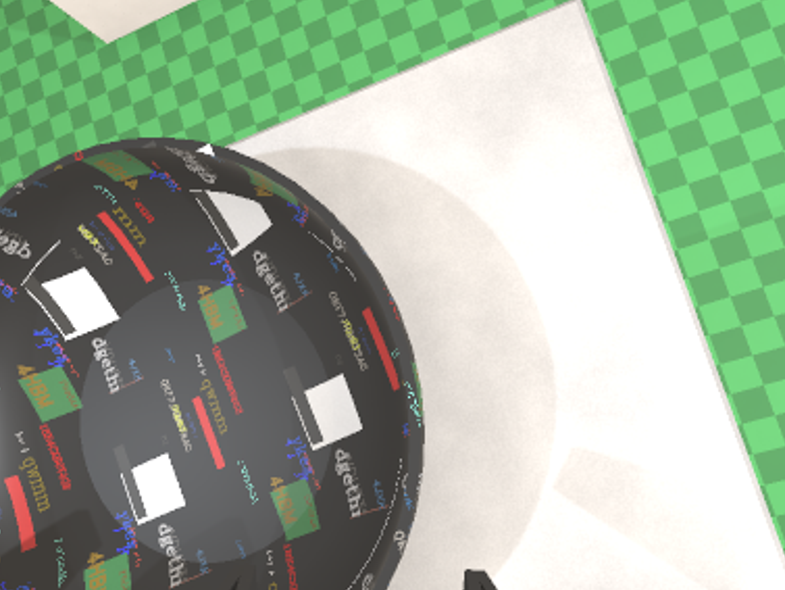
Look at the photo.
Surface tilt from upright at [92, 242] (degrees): 49
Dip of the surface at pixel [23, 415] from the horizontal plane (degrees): 33
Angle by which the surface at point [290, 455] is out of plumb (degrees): 90
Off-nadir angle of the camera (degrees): 14
